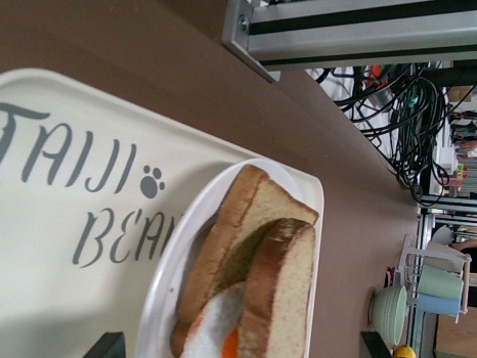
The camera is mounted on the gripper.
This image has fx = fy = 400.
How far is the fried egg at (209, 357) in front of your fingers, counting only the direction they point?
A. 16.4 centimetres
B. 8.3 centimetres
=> B
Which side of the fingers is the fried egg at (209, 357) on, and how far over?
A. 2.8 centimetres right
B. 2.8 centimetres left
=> B
